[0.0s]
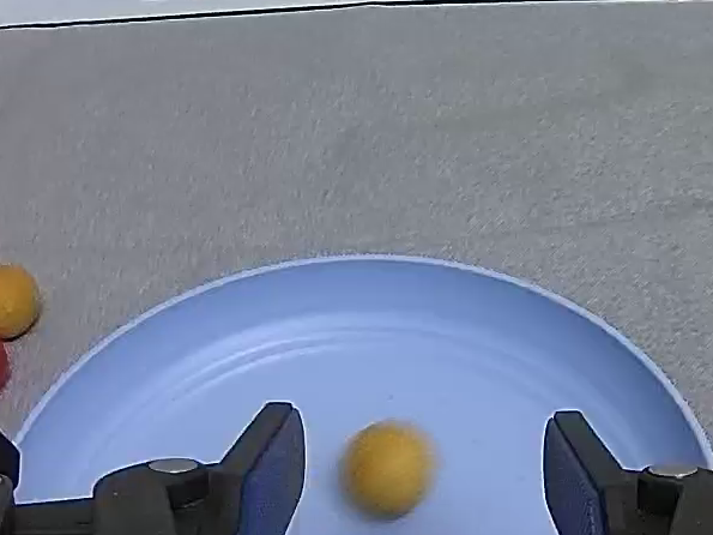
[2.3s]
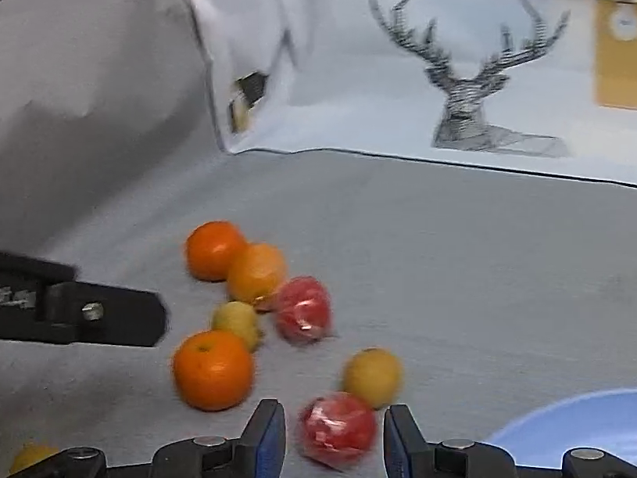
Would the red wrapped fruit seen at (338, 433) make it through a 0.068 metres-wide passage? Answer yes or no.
yes
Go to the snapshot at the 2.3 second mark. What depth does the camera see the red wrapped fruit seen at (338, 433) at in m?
Its depth is about 0.229 metres.
